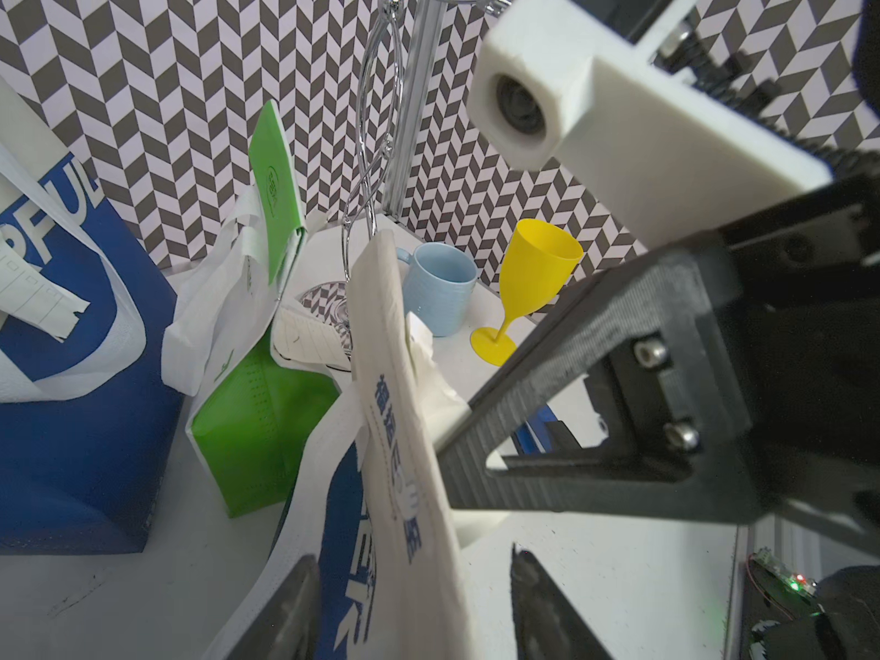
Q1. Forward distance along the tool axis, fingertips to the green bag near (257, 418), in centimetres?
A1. 13.9 cm ahead.

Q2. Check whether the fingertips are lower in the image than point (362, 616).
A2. No.

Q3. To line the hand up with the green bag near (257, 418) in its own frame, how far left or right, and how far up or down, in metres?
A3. Shift 0.094 m to the left and 0.059 m down.

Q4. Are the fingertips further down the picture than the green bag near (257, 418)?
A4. Yes.

